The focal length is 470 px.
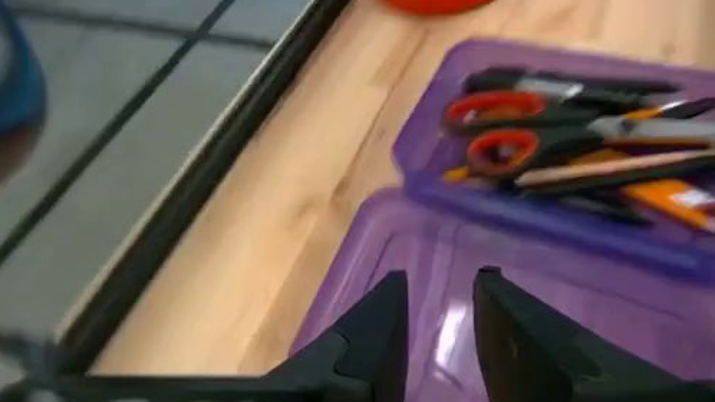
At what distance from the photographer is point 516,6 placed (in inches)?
17.18

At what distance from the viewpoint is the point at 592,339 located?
6.7cm

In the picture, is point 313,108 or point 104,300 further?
point 313,108

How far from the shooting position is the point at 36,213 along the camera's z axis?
68.09 inches

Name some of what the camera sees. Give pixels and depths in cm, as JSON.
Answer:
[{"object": "translucent purple plastic case", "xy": [585, 234], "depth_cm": 25.0}]

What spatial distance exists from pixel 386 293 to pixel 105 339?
298 millimetres

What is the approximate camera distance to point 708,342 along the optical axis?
0.225 metres

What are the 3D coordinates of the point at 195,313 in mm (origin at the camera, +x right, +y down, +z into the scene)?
(-107, 75, 320)

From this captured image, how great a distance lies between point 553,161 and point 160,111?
1.897 m

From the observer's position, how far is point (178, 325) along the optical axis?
317 millimetres

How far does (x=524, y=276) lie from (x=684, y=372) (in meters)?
0.093

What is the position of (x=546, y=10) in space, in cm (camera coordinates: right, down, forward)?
(17.8, -17.9, 42.4)

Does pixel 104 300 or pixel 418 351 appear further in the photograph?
pixel 104 300

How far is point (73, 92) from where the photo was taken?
2.126m

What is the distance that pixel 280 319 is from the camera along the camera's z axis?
0.990 feet

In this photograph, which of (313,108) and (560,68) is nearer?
(560,68)

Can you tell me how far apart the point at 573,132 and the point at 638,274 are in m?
0.100

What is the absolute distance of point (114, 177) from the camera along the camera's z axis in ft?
5.749
